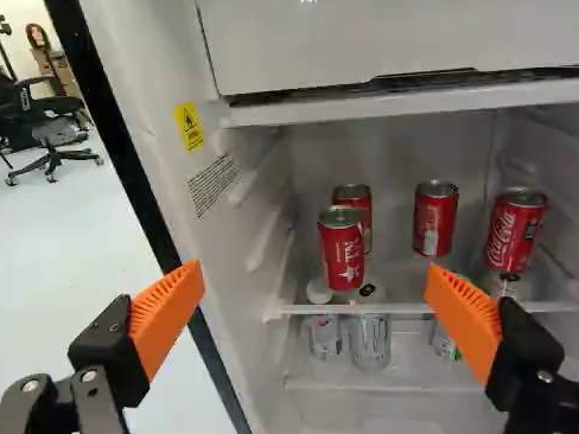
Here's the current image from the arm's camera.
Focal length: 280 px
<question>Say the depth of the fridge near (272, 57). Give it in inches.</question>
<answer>I'd estimate 8.5 in.</answer>
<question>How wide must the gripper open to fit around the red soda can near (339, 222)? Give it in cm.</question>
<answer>Approximately 5.0 cm.</answer>
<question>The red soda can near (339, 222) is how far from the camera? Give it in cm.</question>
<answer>Its depth is about 34.3 cm.</answer>
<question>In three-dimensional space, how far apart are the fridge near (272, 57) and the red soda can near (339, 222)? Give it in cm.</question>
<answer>Estimated: 19.4 cm.</answer>
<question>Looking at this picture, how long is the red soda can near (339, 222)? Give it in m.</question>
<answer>0.111 m end to end.</answer>
